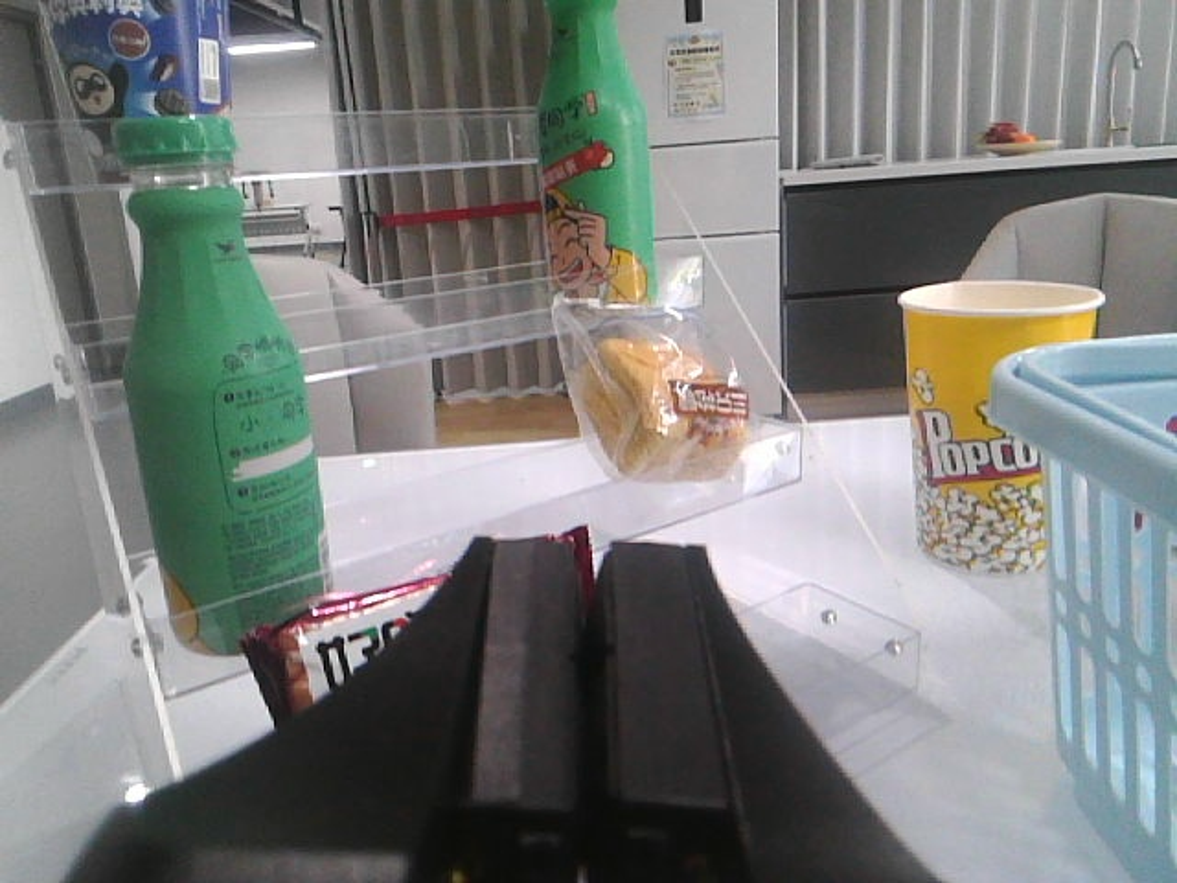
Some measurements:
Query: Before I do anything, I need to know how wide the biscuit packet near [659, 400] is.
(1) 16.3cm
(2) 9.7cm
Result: 2
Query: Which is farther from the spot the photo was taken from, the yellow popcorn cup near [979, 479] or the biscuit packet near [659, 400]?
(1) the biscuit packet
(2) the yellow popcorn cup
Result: 2
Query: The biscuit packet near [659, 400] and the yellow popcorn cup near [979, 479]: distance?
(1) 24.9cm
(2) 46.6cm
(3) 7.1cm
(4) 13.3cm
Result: 1
